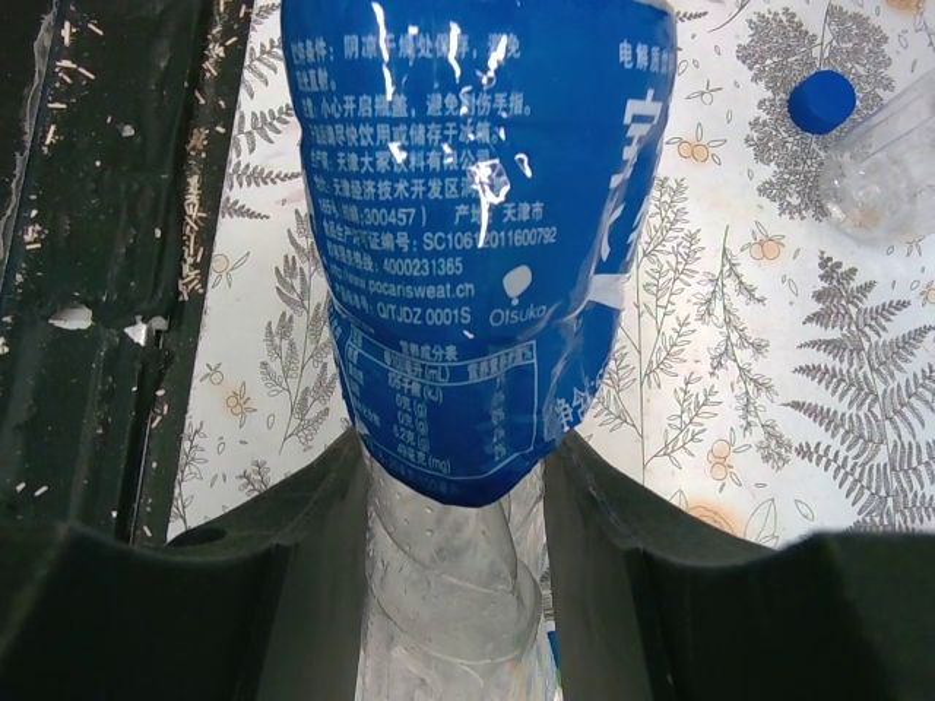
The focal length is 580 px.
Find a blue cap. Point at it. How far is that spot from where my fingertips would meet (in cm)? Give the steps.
Where the fingertips would meet: at (462, 431), depth ~ 14.9 cm
Blue cap: at (821, 102), depth ~ 29.1 cm
Ahead = object depth - fingertip depth = 29.1 - 14.9 = 14.2 cm
Right of the fingertips ~ 18.3 cm
Down from the fingertips ~ -14.9 cm
Straight-line distance = sqrt(ahead**2 + right**2 + down**2) = sqrt(14.2**2 + 18.3**2 + (-14.9)**2) = 27.5 cm
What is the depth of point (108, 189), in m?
0.263
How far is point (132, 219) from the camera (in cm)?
26.3
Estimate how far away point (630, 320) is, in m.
0.276
